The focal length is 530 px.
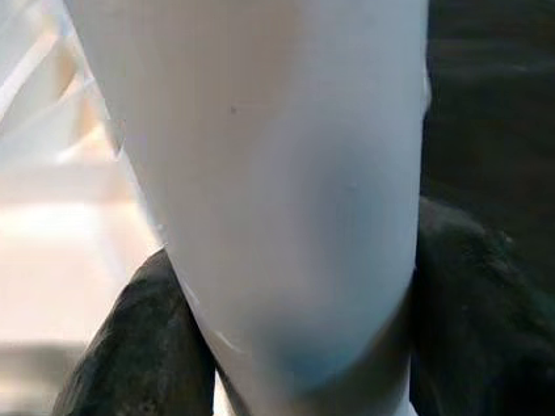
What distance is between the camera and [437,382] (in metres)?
0.069

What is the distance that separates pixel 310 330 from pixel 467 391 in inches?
0.77

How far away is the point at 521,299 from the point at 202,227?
0.037m

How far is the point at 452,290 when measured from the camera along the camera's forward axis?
2.63 inches

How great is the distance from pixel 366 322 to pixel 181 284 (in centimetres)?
2.3

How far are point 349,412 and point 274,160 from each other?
0.138ft

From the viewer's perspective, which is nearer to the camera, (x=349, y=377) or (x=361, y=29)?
(x=361, y=29)

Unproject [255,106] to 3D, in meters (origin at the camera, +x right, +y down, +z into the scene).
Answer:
(-0.002, -0.010, 0.051)

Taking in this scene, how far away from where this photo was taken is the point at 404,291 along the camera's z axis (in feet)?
0.226

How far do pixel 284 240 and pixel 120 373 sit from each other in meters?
0.024

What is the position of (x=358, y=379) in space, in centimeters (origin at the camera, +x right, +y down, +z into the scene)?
(1.1, 2.3, 7.2)

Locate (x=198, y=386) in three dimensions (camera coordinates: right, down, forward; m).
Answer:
(-0.010, 0.022, 0.068)

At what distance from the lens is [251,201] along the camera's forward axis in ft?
0.181

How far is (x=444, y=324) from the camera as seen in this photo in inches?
2.66

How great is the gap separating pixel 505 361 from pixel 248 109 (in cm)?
3.9

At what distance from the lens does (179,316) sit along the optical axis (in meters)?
0.066

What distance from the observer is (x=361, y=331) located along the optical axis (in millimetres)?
67

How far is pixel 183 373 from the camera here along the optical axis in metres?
0.064

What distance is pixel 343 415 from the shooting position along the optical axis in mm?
76

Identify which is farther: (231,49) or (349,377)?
(349,377)

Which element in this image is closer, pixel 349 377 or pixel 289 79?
pixel 289 79
